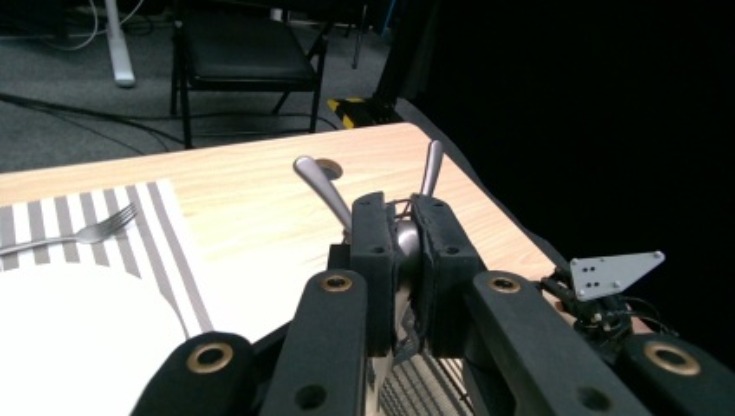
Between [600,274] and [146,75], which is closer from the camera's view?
[600,274]

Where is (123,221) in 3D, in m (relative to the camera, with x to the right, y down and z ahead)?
(-0.260, 0.013, 0.398)

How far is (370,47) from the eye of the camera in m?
2.490

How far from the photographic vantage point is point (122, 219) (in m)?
0.398

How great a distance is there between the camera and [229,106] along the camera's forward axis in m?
1.630

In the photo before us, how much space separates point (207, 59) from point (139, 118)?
58.0 cm

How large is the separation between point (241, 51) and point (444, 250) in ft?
4.109

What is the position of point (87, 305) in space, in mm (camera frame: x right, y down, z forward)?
(-241, 84, 321)

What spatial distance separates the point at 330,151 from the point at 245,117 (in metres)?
1.149

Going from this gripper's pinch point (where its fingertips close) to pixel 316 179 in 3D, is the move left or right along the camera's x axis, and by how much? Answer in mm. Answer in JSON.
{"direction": "left", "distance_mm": 50}

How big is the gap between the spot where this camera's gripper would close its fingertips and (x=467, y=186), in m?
0.553

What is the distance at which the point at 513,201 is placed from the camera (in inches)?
56.38

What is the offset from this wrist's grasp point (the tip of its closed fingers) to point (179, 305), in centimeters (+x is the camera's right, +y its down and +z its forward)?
(-19.4, 8.8, 25.4)

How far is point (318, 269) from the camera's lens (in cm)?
44.3

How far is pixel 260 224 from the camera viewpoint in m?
0.464

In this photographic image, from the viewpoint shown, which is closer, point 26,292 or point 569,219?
point 26,292

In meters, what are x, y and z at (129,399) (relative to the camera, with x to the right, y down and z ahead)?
(-0.188, 0.150, 0.293)

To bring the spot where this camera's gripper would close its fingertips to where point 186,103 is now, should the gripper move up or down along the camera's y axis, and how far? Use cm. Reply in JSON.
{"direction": "up", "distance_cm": 31.8}

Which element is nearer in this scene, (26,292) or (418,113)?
(26,292)

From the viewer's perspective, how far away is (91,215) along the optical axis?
0.408 m

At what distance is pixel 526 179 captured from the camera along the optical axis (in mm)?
1360

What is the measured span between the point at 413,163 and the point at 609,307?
0.364m

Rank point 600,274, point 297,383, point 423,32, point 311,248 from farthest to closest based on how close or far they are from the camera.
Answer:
point 423,32 → point 311,248 → point 600,274 → point 297,383

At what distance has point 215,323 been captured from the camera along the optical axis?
14.41 inches

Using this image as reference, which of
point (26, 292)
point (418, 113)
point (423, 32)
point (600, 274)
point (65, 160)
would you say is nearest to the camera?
point (26, 292)

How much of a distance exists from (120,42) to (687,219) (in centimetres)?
217.4

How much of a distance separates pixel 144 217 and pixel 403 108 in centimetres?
155.5
